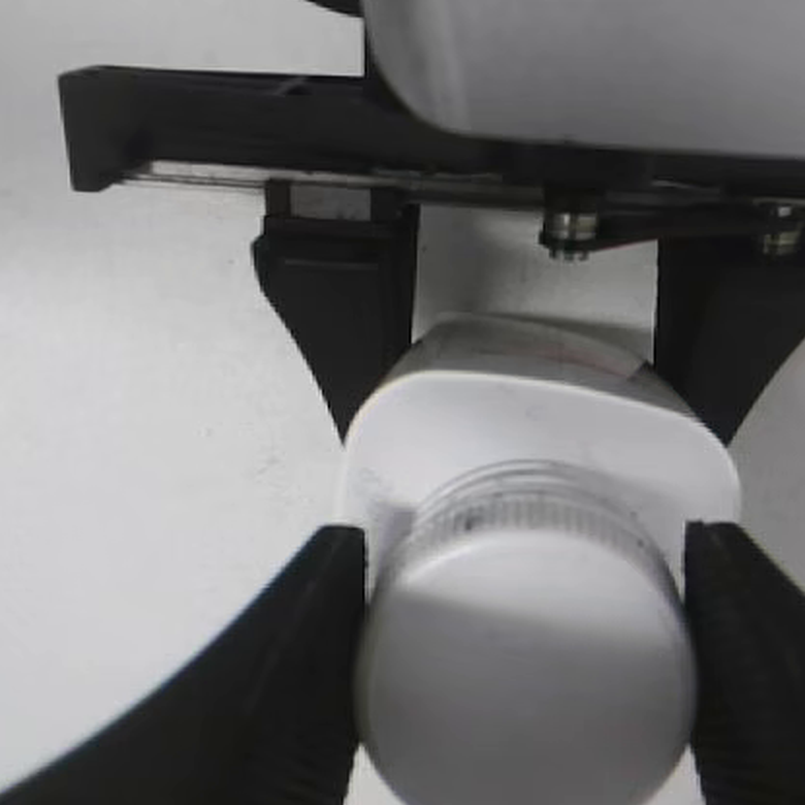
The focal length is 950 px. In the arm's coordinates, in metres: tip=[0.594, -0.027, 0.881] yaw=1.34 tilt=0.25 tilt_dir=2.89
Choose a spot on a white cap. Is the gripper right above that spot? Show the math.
White cap: pixel (526, 683)
Spot straight below the gripper: (528, 600)
Gap right in the picture ≈ -0.001 m
Gap up in the picture ≈ -0.002 m
Picture right, in the arm's axes = (cos(yaw), sin(yaw)) = (cos(1.34), sin(1.34)) = (0.229, 0.973)
Picture up, in the arm's axes = (-sin(yaw), cos(yaw)) = (-0.973, 0.229)
Move = gap right × picture right + gap up × picture up = -0.001 × (0.229, 0.973) + (-0.002) × (-0.973, 0.229) = (0.002, -0.001) m
Goal = tip + move = (0.594, -0.027) + (0.002, -0.001) = (0.596, -0.028) m
Distance to move = √(0.002² + (-0.001)²) = 0.002 m
Lined up (within 0.02 m)? 0.002 < 0.02, so yes
